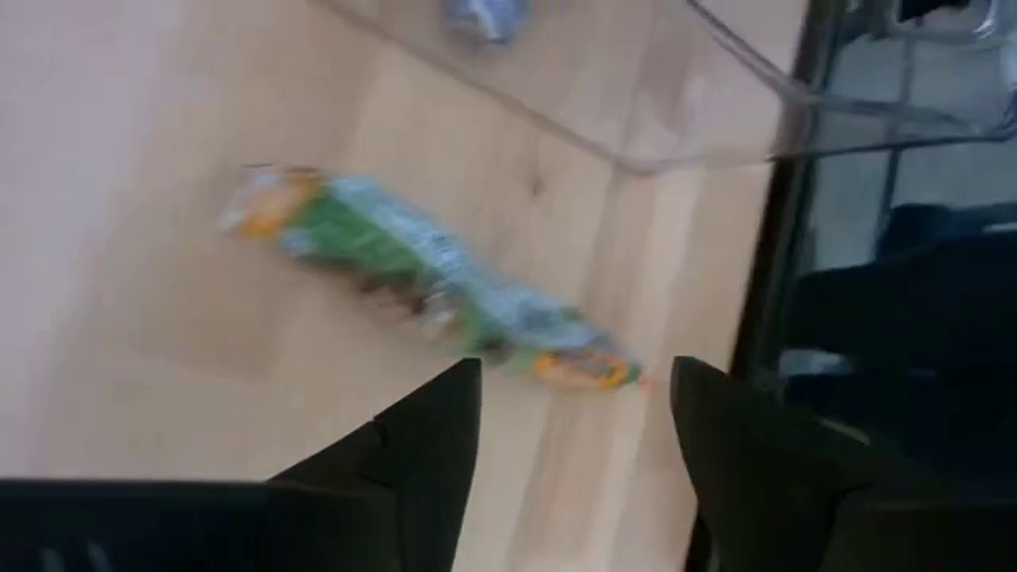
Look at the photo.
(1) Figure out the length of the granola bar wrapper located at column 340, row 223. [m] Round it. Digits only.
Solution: 0.13
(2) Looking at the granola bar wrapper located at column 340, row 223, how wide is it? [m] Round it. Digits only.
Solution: 0.03
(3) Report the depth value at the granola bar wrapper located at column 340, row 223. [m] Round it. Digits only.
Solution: 0.13
